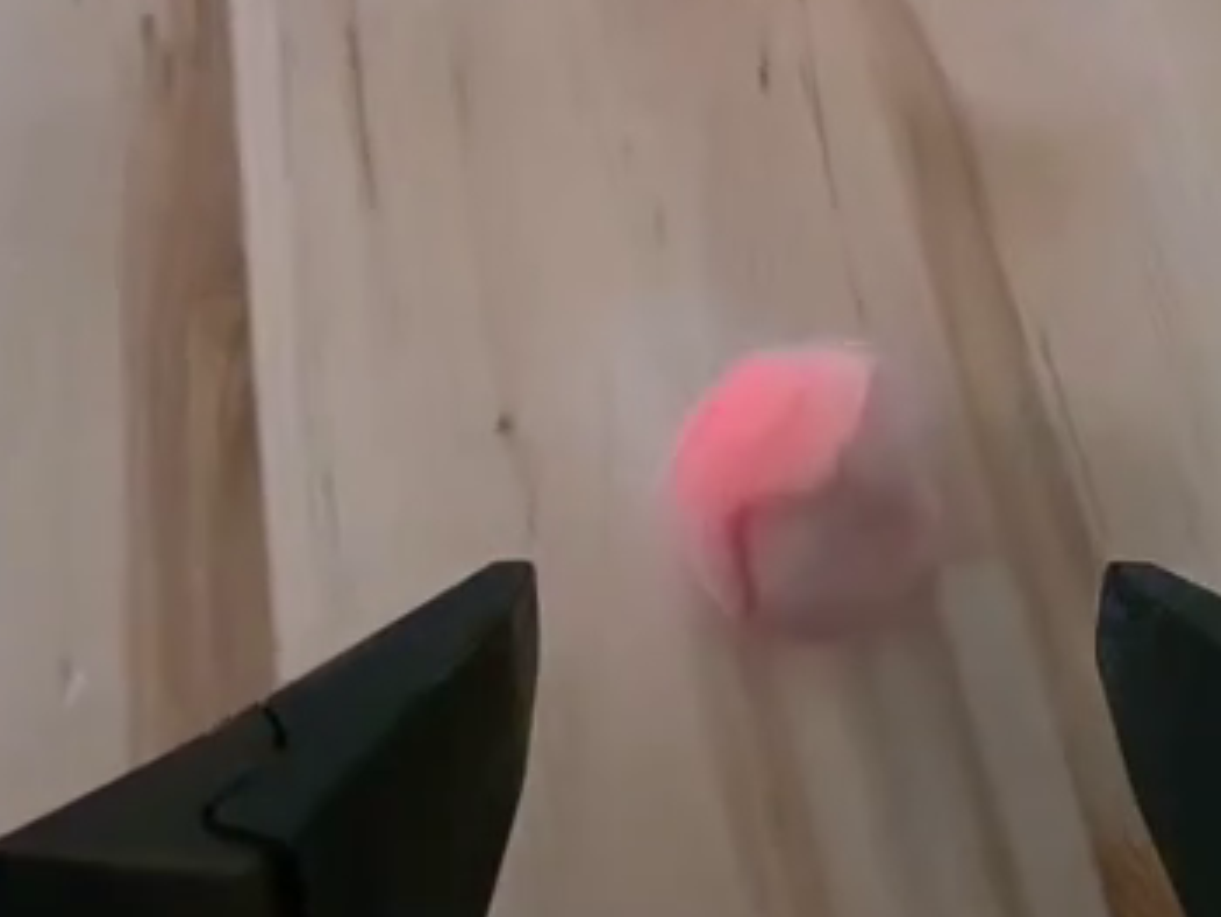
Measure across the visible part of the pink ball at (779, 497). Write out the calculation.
True size ≈ 2.6 cm
Edges: (682, 524), (917, 460)
Size in the image = sqrt((917 - 682)^2 + (524 - 460)^2) = 244 px
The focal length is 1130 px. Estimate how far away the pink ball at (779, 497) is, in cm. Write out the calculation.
Depth = focal length * true size / size in the image = 1130 * 2.6 / 244 = 12.0 cm
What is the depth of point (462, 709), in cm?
8.2
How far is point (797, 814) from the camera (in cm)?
12.5
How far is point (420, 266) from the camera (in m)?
0.147
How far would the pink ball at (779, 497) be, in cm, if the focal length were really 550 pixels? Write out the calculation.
Depth = focal length * true size / size in the image = 550 * 2.6 / 244 = 5.9 cm
